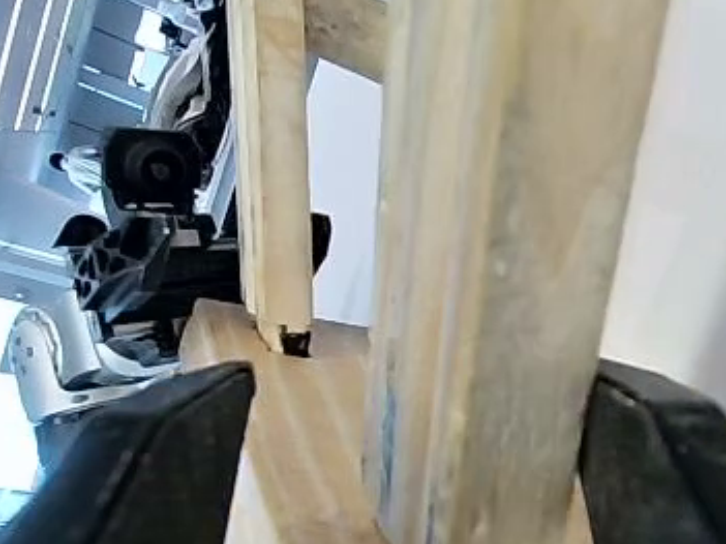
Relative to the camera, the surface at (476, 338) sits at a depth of 7 cm.
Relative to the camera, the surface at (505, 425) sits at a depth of 8 cm.
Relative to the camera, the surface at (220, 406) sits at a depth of 9 cm.
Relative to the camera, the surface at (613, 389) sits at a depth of 8 cm.
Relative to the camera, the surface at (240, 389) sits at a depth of 9 cm.
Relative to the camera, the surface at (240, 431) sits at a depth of 9 cm.
